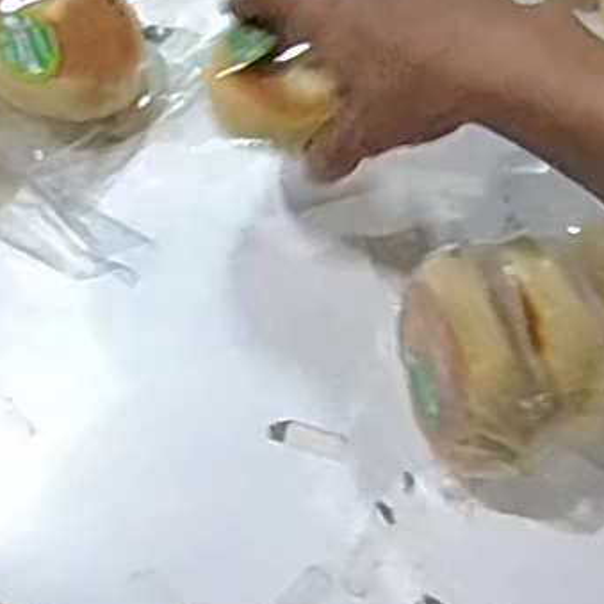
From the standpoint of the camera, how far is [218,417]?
0.50 meters

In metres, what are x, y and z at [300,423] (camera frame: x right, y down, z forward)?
(-0.001, 0.059, 0.493)

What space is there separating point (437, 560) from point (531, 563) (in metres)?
0.04

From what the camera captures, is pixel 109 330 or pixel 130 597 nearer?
pixel 130 597

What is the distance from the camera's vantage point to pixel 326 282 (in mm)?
520

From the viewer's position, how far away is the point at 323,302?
51.6 centimetres

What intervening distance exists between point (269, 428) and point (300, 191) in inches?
5.13

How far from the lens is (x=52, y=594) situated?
46.8 cm

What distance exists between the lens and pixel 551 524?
0.47 m

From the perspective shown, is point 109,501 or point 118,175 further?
point 118,175

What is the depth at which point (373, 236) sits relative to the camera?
0.52 meters

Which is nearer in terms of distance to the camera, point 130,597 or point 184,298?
point 130,597

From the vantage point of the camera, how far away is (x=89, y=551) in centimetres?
47.7

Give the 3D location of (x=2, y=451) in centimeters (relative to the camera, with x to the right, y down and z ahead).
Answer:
(-14.3, 7.2, 49.5)

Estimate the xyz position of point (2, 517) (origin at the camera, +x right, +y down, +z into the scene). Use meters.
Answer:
(-0.140, 0.101, 0.483)

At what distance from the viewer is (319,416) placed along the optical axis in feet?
1.62

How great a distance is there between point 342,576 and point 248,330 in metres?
0.13

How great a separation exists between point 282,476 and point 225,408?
4.5 centimetres

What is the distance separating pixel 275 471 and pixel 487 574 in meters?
0.11

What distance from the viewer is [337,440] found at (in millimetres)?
488

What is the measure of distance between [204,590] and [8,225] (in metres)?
0.22
